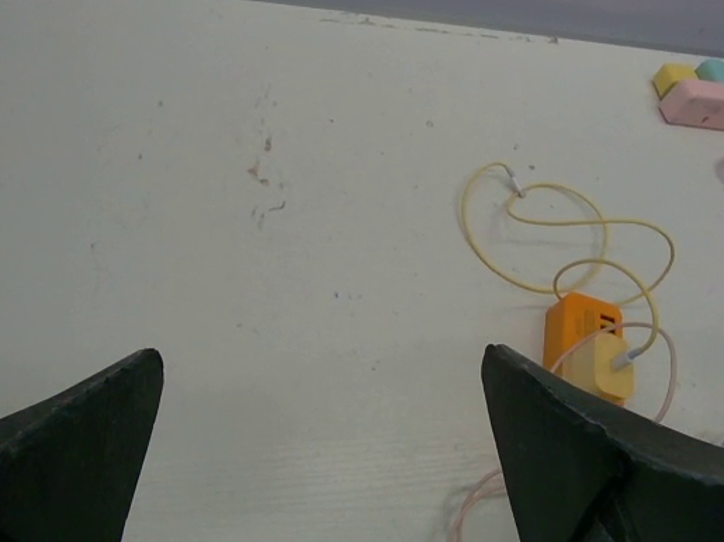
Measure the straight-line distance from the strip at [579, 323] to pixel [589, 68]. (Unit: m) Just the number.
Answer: 0.367
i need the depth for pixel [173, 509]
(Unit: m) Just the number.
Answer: 0.325
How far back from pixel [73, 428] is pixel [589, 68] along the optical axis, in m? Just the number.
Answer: 0.538
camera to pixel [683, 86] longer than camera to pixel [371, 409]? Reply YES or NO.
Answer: YES
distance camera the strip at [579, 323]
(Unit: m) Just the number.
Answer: 0.419
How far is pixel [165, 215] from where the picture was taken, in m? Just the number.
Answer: 0.422
